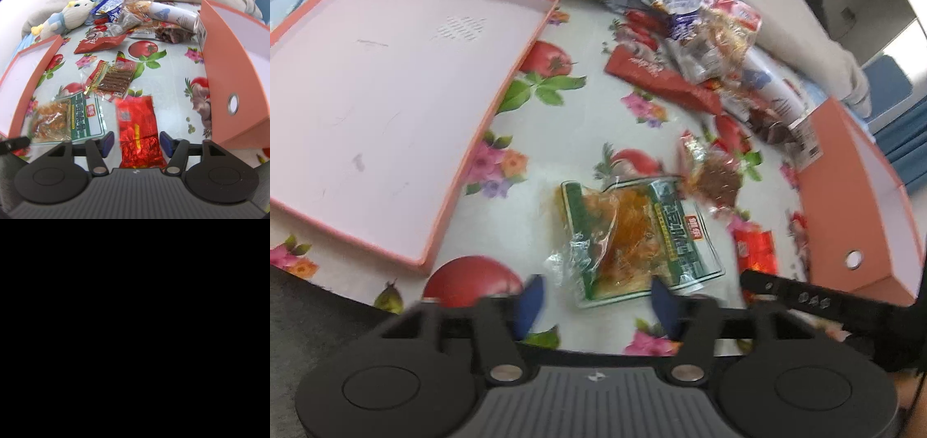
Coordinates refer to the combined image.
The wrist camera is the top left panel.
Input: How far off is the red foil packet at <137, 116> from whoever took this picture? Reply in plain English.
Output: I'd say 15 centimetres.
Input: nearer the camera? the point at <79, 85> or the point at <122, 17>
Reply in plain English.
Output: The point at <79, 85> is closer.
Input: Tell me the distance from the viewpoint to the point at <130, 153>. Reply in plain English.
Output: Around 13 centimetres.
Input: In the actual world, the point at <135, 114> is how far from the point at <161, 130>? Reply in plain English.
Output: Around 5 centimetres.
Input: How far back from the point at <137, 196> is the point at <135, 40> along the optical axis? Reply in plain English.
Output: That's about 24 centimetres.
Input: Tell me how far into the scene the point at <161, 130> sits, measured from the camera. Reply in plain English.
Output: It's roughly 18 centimetres from the lens.
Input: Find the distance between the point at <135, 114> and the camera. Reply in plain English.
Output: Its depth is about 15 centimetres.
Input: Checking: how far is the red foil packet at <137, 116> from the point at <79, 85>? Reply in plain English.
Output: Just about 15 centimetres.
